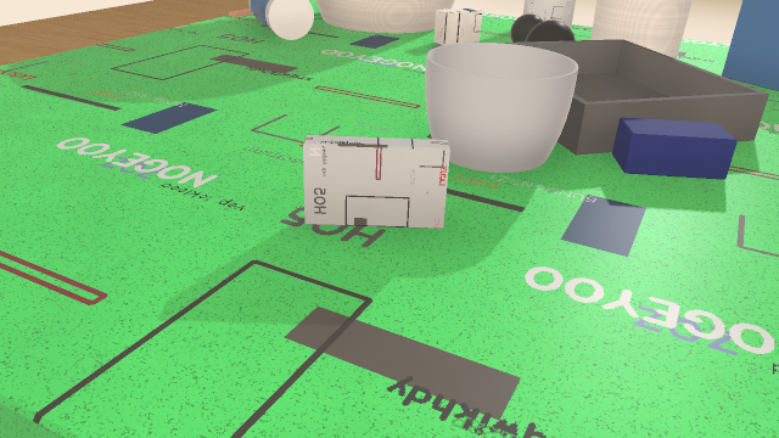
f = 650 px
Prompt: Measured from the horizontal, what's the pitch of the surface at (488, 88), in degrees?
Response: 90

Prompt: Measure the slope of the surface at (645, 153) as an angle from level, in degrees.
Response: 90

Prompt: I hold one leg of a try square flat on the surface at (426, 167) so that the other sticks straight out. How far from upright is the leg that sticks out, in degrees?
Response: 90

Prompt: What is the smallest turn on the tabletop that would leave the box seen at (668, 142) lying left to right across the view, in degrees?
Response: 4

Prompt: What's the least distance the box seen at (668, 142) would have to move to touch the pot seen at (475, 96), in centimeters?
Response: 4.0

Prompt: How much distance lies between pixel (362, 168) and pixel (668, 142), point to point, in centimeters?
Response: 22.0

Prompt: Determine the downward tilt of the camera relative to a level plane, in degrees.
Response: 28

